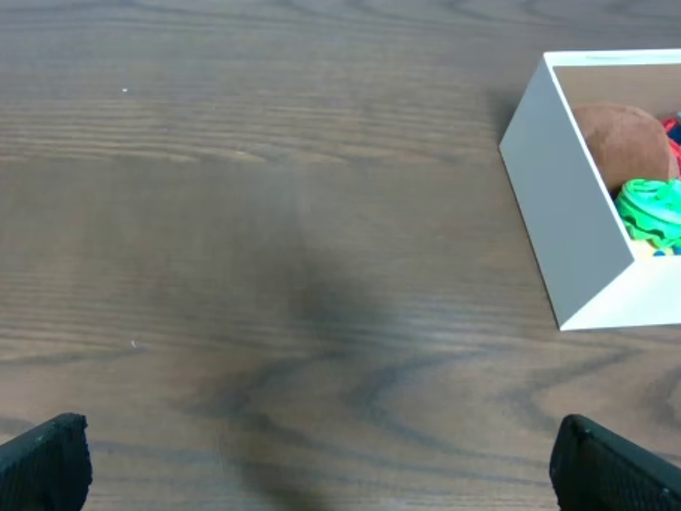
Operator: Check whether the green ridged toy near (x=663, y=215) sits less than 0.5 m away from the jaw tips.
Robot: yep
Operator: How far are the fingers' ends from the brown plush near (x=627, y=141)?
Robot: 0.355 m
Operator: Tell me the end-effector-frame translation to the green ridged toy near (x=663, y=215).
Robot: 0.221 m to the right, 0.031 m down, 0.219 m forward
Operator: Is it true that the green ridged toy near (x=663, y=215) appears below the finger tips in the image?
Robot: nope
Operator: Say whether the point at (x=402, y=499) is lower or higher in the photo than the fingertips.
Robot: lower
